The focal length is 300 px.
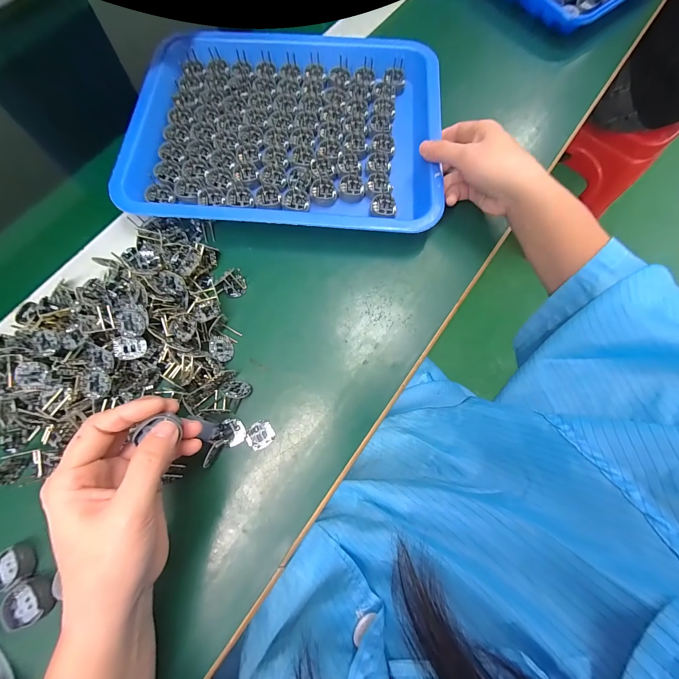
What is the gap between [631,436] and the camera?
17.9 cm

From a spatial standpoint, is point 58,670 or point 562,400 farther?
point 562,400

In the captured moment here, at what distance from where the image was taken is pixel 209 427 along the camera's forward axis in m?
0.245

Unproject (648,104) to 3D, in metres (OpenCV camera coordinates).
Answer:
(0.720, -0.547, 0.688)

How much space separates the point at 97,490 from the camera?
0.568ft

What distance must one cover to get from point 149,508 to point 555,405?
0.309 metres

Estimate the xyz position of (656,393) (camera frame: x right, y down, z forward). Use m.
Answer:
(0.231, 0.039, 0.215)

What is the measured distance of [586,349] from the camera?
0.236 m

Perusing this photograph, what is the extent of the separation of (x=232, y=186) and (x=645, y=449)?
39.9 centimetres

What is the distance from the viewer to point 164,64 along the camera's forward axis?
13.62 inches

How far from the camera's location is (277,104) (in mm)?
349

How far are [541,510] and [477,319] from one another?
1037 millimetres

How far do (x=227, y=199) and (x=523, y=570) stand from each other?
0.386 metres

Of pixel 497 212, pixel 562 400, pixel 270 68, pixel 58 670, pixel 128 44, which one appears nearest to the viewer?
pixel 58 670

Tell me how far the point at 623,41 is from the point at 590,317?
457 mm

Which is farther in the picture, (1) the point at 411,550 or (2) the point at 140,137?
(2) the point at 140,137

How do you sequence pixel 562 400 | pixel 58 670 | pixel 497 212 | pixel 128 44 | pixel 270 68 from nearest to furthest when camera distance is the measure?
pixel 58 670 < pixel 562 400 < pixel 497 212 < pixel 270 68 < pixel 128 44

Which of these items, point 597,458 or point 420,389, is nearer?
point 597,458

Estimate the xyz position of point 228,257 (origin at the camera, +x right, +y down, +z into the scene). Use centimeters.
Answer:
(-11.5, -8.6, 30.8)

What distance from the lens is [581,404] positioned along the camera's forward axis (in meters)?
0.241

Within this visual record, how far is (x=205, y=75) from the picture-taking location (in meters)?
0.357

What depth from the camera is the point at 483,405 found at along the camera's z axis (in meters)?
0.280

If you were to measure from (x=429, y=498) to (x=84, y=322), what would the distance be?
0.329 metres
